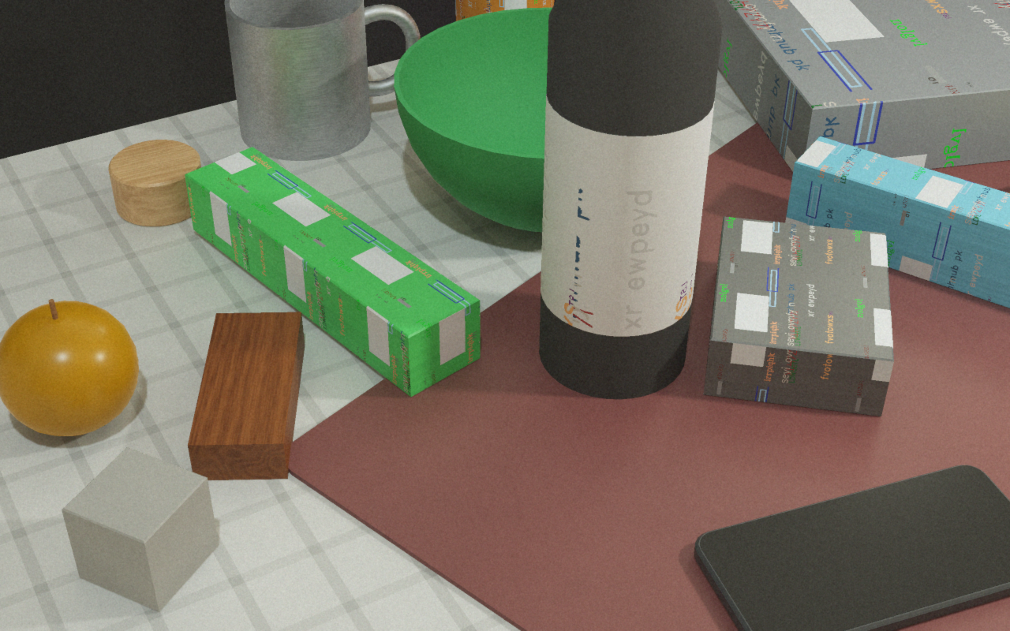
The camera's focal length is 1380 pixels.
Question: How distant is the block at (248, 397) from the spot at (241, 474)? Use a full sentence.
Answer: A straight line from the spot at (241, 474) to the block at (248, 397) would be 3.8 centimetres long.

Question: Given the cylinder at (153, 181) and the spot at (241, 474), return the one closer to the camera. Use a full sentence.
Answer: Between the cylinder at (153, 181) and the spot at (241, 474), the one more in the foreground is the spot at (241, 474).

Question: What's the difference between how far the mug at (306, 73) is and how far the spot at (651, 42) is from the camera? Use a full sentence.
Answer: With the spot at (651, 42) set to zero depth, the mug at (306, 73) sits at 26.3 centimetres.

Question: Which of the two, the spot at (503, 46) or the block at (248, 397), is further from the camera? Use a full sentence.
Answer: Depth comparison of the spot at (503, 46) and the block at (248, 397): the farther is the spot at (503, 46).

Question: is the spot at (484, 128) nearer to camera compared to the spot at (901, 405)
Yes or no?
Answer: No.

Question: camera to the box at (336, 270) distance pls
Tell me briefly.
Answer: The box at (336, 270) is at a depth of 70.8 centimetres.

